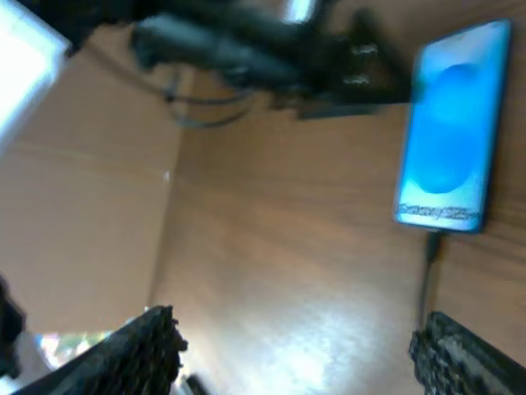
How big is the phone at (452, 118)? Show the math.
Actual span ≈ 15.8 cm
Endpoints: (436, 228), (466, 29)
Apparent span = √((466 − 436)² + (228 − 29)²) = 201 px
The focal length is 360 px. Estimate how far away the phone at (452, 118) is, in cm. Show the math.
Distance = focal length × actual span ÷ apparent span = 360 × 15.8 ÷ 201 = 28.3 cm
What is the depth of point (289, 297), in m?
0.419
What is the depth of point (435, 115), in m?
0.290
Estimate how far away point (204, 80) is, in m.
0.823
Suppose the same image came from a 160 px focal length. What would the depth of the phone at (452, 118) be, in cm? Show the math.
Distance = focal length × actual span ÷ apparent span = 160 × 15.8 ÷ 201 = 12.6 cm
